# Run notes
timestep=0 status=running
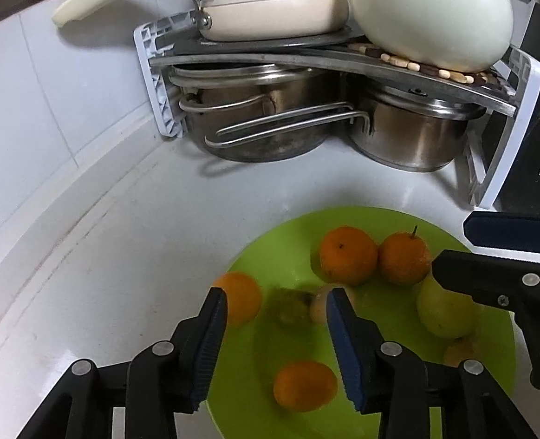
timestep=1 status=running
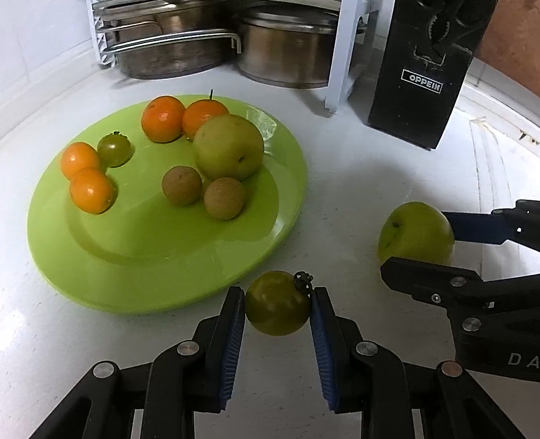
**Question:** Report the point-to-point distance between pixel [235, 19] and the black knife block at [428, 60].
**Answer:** Approx. 9.2 inches.

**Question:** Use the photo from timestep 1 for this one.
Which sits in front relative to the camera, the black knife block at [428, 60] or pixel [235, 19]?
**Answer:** The black knife block at [428, 60].

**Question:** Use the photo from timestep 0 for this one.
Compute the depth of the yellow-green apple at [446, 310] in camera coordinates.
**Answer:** Approx. 5.5 inches.

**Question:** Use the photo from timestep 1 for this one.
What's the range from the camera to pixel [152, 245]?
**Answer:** Approx. 6.7 inches.

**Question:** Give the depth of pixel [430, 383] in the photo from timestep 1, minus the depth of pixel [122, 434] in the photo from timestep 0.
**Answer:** -2.9 inches.

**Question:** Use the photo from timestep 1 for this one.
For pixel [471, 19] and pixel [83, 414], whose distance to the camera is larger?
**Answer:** Pixel [471, 19].

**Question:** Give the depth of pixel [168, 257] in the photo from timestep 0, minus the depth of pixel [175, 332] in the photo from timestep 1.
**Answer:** 3.8 inches.

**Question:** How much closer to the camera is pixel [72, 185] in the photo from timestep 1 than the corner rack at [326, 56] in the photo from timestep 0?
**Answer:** 1.6 inches.

